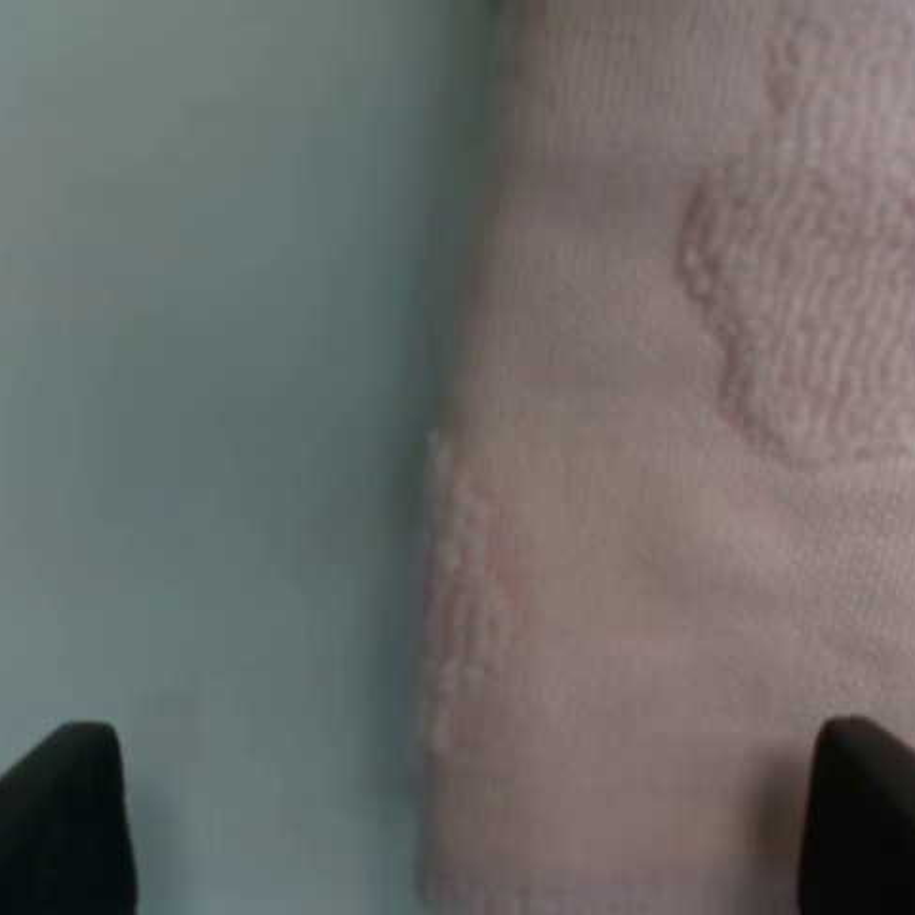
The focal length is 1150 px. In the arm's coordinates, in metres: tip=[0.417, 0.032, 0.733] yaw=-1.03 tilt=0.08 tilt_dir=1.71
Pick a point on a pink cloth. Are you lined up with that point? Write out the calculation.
Pink cloth: at (734, 448)
Where the gripper would land: (466, 762)
Error right in the image: about 0.025 m
Error up in the image: about 0.033 m
Image right, in the arm's axes = (cos(yaw), sin(yaw)) = (cos(-1.03), sin(-1.03)) = (0.515, -0.857)
Image up, in the arm's axes = (-sin(yaw), cos(yaw)) = (0.857, 0.515)
Move = error right * image right + error up * image up = 0.025 * (0.515, -0.857) + 0.033 * (0.857, 0.515) = (0.041, -0.004) m
Target = tip + move = (0.417, 0.032) + (0.041, -0.004) = (0.458, 0.028) m
Length of the move = sqrt(0.041^2 + (-0.004)^2) = 0.041 m
Lined up (within 0.02 m)? 0.041 >= 0.02, so no
